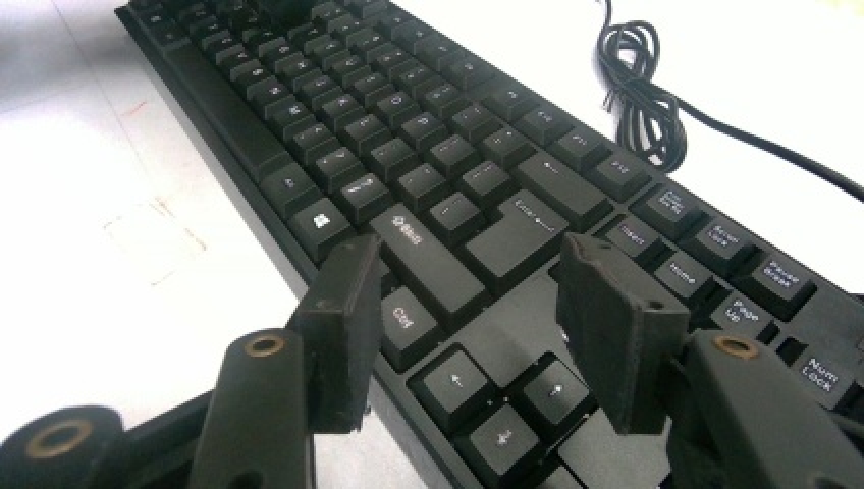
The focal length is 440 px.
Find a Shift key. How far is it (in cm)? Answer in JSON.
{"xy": [449, 290], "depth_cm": 13.8}
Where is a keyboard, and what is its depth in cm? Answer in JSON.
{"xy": [373, 135], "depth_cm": 17.9}
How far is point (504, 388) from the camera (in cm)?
12.3
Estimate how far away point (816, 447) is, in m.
0.049
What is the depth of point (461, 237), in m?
0.153
